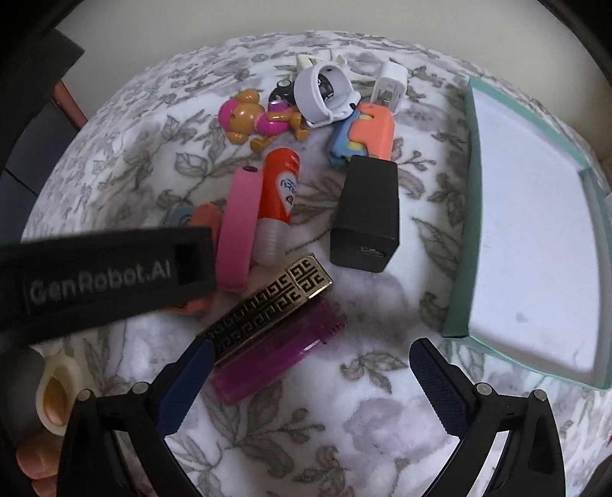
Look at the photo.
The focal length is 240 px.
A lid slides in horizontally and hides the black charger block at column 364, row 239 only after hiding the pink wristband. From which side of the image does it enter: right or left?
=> left
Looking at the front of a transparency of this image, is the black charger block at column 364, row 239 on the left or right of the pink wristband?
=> right
